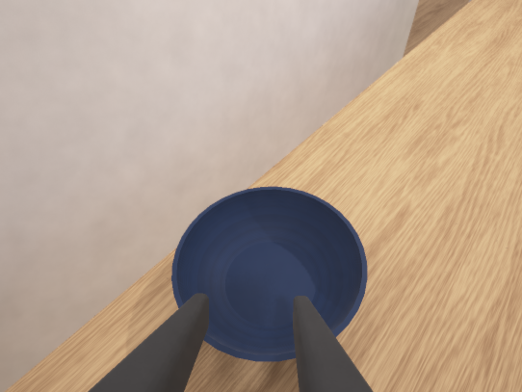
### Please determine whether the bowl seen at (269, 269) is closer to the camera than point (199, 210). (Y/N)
Y

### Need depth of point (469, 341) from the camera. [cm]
17.8 centimeters or so.

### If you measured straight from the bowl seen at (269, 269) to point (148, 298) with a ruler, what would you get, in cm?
8.5 centimeters or so.

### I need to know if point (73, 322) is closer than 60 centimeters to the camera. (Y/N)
Y

